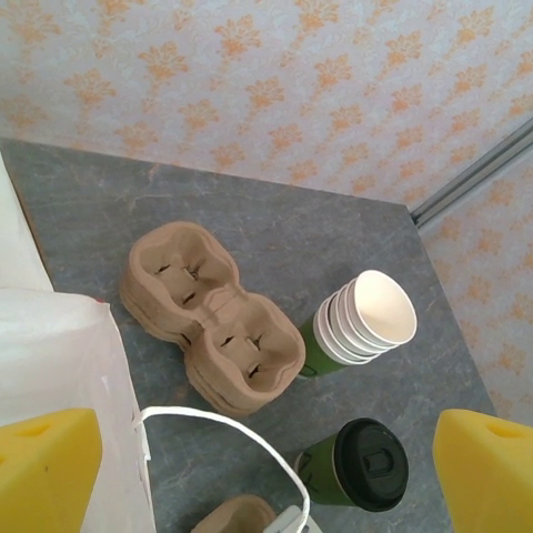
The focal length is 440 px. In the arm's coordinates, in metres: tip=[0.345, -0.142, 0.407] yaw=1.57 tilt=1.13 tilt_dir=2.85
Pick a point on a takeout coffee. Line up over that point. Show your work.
Takeout coffee: at (361, 464)
Going straight down, the gripper lands at: (39, 528)
Error right in the picture ≈ 0.257 m
Error up in the picture ≈ 0.053 m
Picture right, in the arm's axes = (cos(yaw), sin(yaw)) = (cos(1.57), sin(1.57)) = (0.001, 1.000)
Picture up, in the arm's axes = (-sin(yaw), cos(yaw)) = (-1.000, 0.001)
Move = error right × picture right + error up × picture up = 0.257 × (0.001, 1.000) + 0.053 × (-1.000, 0.001) = (-0.053, 0.257) m
Goal = tip + move = (0.345, -0.142) + (-0.053, 0.257) = (0.292, 0.115) m
Distance to move = √((-0.053)² + 0.257²) = 0.262 m
Lined up before moving (within 0.02 m)? 0.262 ≥ 0.02, so no
